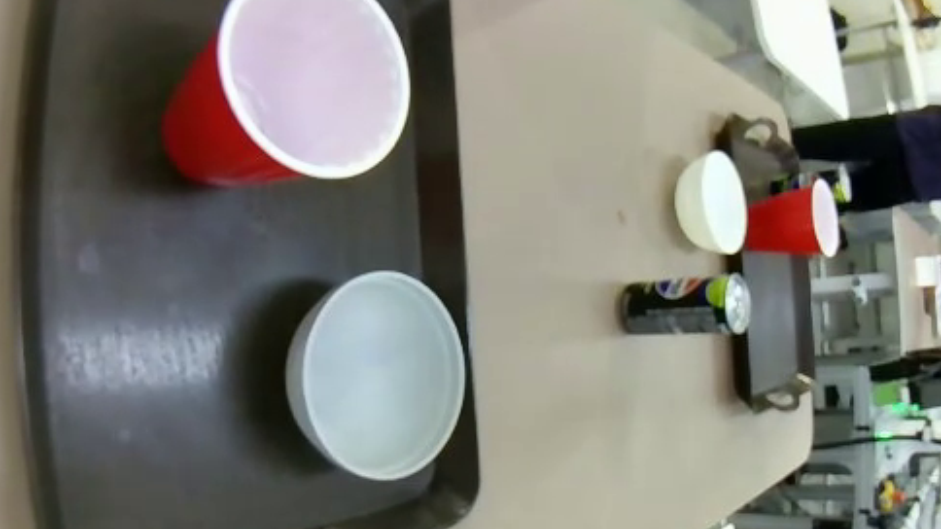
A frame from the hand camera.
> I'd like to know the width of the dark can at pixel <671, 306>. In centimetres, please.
5.0
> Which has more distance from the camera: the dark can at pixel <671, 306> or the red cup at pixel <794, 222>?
red cup
